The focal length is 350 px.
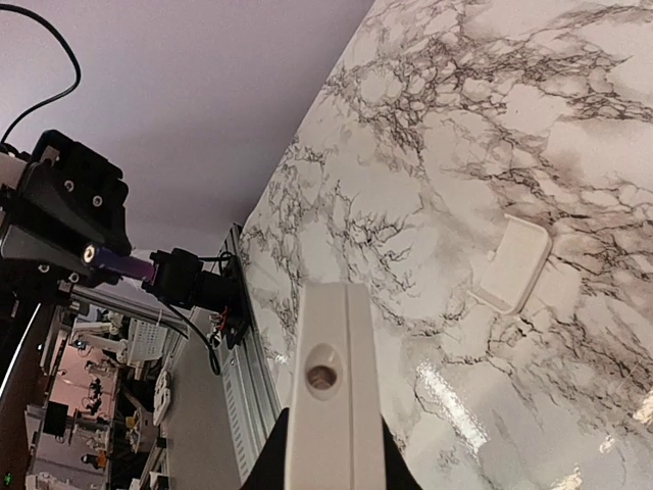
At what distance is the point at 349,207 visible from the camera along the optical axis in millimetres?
379

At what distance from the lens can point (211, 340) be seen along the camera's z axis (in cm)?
61.4

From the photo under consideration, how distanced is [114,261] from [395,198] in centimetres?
24.7

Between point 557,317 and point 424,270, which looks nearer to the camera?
point 557,317

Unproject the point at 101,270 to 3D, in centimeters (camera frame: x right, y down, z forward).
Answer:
(-9.3, 1.2, 13.1)

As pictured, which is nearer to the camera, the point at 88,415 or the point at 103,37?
the point at 103,37

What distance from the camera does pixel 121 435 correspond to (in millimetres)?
2505

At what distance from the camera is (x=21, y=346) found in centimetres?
349.8

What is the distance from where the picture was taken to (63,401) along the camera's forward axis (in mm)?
2729

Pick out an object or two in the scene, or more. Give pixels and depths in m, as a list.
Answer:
- cover plate [515, 263]: 0.191 m

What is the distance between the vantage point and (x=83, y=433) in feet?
7.484

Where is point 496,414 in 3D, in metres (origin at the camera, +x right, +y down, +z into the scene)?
(0.101, 0.098, 0.166)

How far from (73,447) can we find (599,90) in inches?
150.80

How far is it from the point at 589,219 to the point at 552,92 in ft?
0.339

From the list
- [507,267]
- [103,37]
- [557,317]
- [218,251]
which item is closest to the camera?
[557,317]

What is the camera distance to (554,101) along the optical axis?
7.64 inches

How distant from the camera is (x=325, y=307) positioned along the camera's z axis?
7.3cm

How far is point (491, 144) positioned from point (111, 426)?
3518 mm
